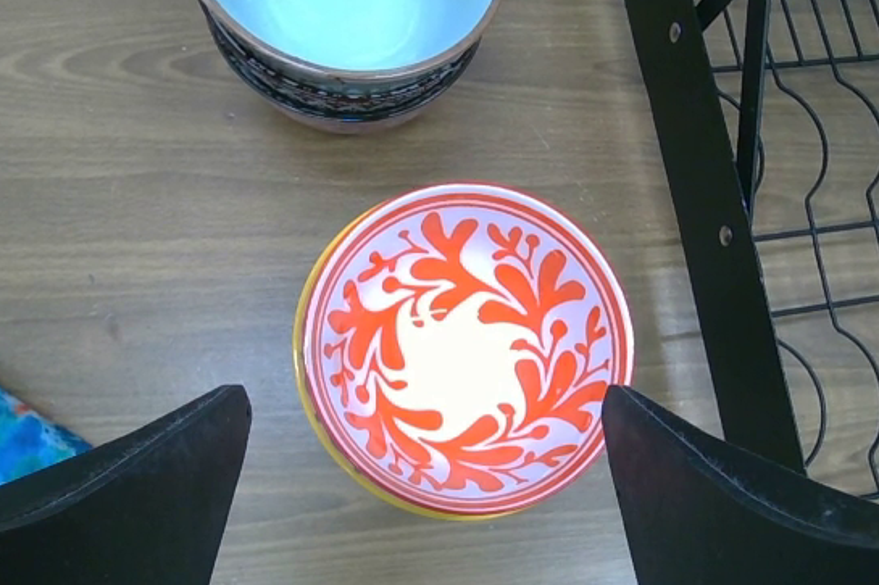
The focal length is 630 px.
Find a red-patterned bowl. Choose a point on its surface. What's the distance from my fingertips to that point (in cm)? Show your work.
Where the fingertips would meet: at (423, 401), depth ≈ 14.9 cm
Red-patterned bowl: at (466, 350), depth ≈ 26.1 cm
Forward = object depth - fingertip depth = 26.1 - 14.9 = 11.2 cm
Right of the fingertips ≈ 1.3 cm
Down from the fingertips ≈ -0.7 cm
Distance = √(forward² + right² + down²) = √(11.2² + 1.3² + (-0.7)²) = 11.3 cm
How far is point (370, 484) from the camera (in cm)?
21.4
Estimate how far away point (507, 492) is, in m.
0.216
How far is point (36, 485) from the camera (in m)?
0.088
